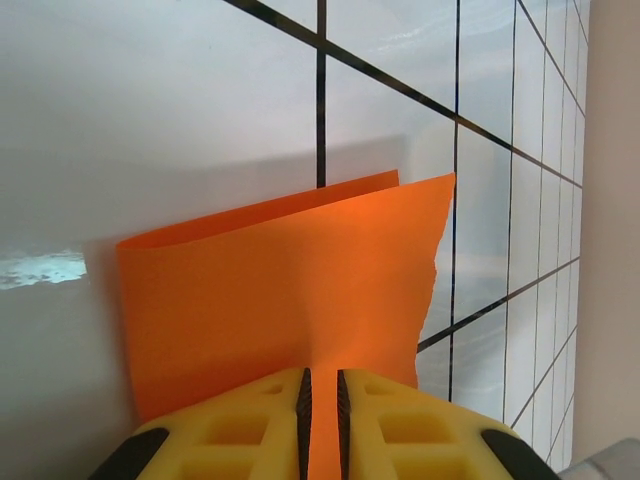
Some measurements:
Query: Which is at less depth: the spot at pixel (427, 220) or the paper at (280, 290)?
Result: paper at (280, 290)
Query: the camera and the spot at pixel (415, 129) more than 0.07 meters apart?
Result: Yes
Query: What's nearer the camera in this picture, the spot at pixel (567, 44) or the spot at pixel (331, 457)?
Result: spot at pixel (331, 457)
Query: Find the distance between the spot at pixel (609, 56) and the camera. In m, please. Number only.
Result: 0.561
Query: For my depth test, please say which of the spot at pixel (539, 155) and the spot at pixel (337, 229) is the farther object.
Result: spot at pixel (539, 155)
